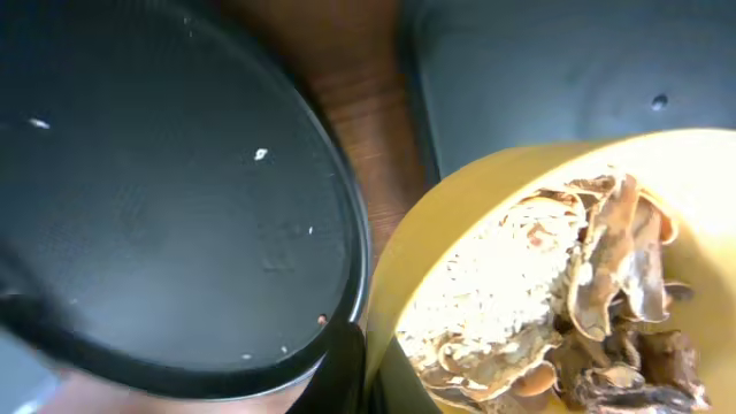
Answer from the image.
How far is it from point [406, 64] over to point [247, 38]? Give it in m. About 0.091m
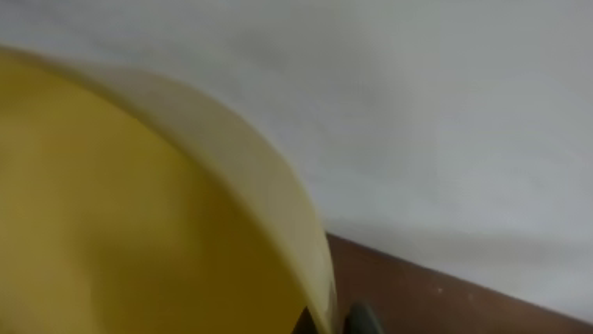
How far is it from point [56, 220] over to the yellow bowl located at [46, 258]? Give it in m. About 0.012m
